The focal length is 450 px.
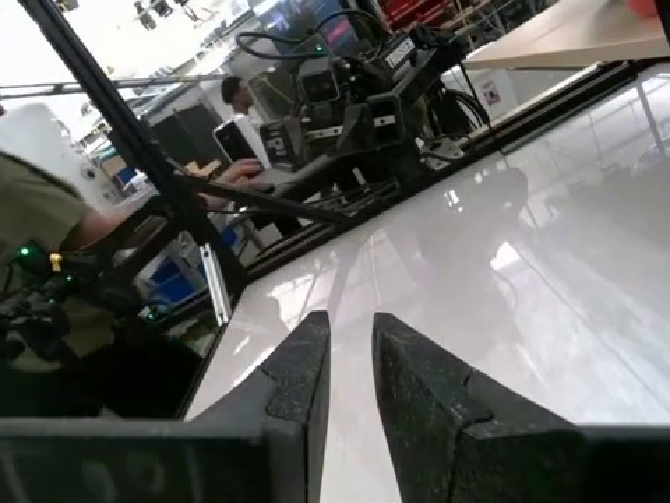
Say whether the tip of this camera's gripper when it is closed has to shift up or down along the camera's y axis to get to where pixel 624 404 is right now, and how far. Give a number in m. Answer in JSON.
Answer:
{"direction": "down", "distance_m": 0.066}

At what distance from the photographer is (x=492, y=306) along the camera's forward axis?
388mm

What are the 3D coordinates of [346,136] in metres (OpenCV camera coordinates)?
(0.015, -0.155, 0.609)

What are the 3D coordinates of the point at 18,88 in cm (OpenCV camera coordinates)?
(-276.7, -142.4, 376.3)

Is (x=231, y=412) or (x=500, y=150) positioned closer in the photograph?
(x=231, y=412)

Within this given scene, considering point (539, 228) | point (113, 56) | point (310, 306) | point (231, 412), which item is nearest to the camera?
point (231, 412)

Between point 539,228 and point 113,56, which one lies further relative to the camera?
point 113,56

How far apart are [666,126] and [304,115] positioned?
16.13 inches

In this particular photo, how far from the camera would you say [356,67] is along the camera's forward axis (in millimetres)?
611

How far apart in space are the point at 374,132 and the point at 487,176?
0.168m

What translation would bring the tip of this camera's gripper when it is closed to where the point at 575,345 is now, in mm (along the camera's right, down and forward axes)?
(157, 44, 201)

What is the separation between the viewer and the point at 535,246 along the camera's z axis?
42.9 centimetres

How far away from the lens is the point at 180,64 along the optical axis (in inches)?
156.82

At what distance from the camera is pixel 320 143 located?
2.044 feet

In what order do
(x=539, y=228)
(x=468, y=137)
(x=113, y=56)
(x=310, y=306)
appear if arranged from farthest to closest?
(x=113, y=56) → (x=468, y=137) → (x=310, y=306) → (x=539, y=228)

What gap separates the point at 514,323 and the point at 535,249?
3.91 inches

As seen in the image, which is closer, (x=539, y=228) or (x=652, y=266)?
(x=652, y=266)

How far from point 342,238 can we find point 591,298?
0.455m

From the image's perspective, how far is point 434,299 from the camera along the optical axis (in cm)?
44.0

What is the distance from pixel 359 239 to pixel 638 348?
454 millimetres

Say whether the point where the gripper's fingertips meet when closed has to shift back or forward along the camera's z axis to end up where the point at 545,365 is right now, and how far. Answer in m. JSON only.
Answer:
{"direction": "forward", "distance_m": 0.201}

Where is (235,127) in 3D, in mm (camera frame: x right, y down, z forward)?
(-516, -634, 2296)

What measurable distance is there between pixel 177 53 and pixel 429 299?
13.849 ft

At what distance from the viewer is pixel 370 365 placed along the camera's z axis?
1.377 ft

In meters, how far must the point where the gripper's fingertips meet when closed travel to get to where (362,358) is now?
0.337

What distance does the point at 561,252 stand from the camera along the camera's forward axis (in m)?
0.404

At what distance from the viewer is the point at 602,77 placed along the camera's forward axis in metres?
0.684
